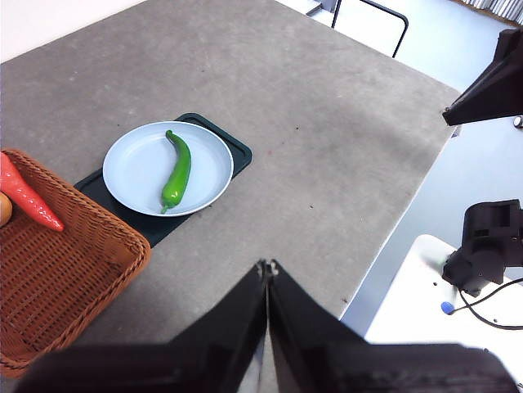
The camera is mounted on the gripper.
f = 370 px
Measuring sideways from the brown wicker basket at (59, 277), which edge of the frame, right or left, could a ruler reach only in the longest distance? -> right
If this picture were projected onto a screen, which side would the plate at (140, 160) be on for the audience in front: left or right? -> left
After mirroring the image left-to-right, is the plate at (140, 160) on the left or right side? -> right
